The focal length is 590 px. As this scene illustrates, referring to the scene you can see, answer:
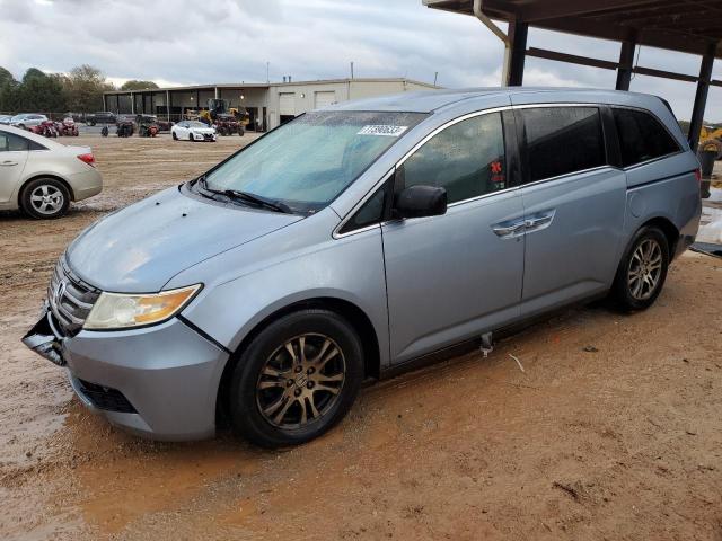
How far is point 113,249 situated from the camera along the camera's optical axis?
9.86 feet

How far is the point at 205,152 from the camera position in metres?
26.3

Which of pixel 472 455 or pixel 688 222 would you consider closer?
pixel 472 455

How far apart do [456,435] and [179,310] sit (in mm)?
1575

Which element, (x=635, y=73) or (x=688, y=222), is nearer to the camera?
(x=688, y=222)

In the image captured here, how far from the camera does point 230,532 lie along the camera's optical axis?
2438 millimetres

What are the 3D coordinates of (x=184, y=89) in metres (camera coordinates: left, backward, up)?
(21.10, -70.81, 21.64)

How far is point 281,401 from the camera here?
2898 millimetres

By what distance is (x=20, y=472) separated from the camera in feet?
9.27

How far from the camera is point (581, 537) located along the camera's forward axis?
2.40 m

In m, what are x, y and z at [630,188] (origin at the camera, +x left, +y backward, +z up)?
(-1.98, -4.36, 0.60)

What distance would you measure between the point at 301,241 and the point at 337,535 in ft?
4.32

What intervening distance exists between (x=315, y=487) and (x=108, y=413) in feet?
3.32

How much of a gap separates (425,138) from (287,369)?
1.49 m

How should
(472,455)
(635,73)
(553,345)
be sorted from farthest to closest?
(635,73) > (553,345) > (472,455)

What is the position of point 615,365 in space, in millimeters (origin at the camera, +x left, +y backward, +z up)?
(-1715, -3994, -643)

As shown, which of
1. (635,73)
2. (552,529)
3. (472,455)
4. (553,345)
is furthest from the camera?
(635,73)

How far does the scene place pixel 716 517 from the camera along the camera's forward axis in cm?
252

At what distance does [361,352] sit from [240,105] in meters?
66.9

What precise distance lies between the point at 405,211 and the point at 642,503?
1728mm

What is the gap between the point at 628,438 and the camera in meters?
3.09

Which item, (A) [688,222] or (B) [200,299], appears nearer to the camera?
(B) [200,299]

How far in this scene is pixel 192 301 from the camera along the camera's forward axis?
2.60m
